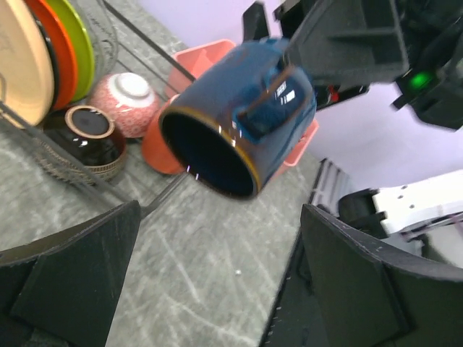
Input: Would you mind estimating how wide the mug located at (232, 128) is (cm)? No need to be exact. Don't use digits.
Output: Six centimetres
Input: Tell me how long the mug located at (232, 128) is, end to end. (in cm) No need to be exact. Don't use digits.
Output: Eight centimetres
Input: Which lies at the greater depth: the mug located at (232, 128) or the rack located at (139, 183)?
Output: The rack
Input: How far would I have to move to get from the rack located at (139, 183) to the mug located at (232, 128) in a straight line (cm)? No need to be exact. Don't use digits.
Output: Thirty-four centimetres
